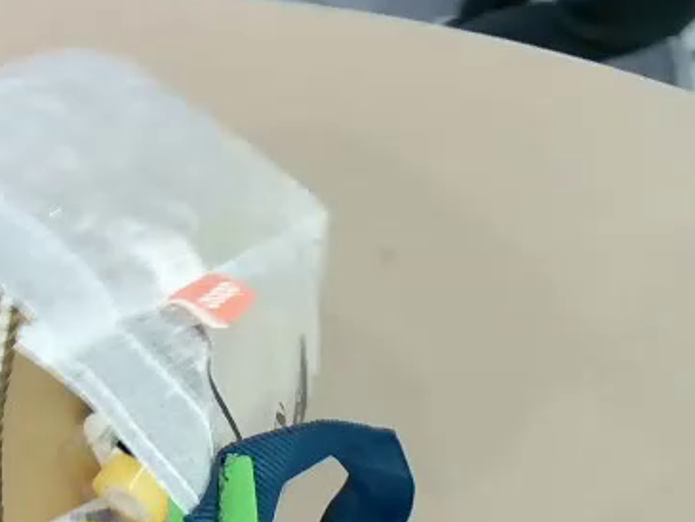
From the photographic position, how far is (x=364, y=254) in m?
0.517

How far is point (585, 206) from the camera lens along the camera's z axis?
0.597 meters

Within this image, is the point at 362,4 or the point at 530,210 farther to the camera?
the point at 362,4

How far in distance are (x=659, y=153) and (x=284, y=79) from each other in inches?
15.04

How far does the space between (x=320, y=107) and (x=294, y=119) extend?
2.3 cm

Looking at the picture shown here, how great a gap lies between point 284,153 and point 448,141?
0.137m

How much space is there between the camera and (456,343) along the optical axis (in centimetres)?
54.2

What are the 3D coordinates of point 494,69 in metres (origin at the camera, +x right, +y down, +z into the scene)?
(0.128, -0.163, 0.569)

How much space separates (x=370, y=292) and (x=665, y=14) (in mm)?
851

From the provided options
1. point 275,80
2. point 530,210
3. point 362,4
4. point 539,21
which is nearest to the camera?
point 275,80

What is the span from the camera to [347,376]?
0.506m

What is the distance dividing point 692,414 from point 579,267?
22.0 centimetres

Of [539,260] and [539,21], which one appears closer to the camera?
[539,260]

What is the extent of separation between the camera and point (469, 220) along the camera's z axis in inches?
21.69

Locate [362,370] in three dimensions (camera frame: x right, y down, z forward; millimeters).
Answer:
(12, 81, 511)

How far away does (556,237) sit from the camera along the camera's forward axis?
0.583m

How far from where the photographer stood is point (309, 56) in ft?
1.674

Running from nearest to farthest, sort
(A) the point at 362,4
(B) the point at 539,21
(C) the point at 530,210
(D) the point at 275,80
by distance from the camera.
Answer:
(D) the point at 275,80
(C) the point at 530,210
(B) the point at 539,21
(A) the point at 362,4

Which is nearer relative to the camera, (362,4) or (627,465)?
(627,465)

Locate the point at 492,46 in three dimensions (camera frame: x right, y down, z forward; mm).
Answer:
(128, -184, 570)

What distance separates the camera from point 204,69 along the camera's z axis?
0.481 meters

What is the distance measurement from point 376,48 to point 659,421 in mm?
440

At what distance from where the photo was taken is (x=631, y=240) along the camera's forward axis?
0.616 m
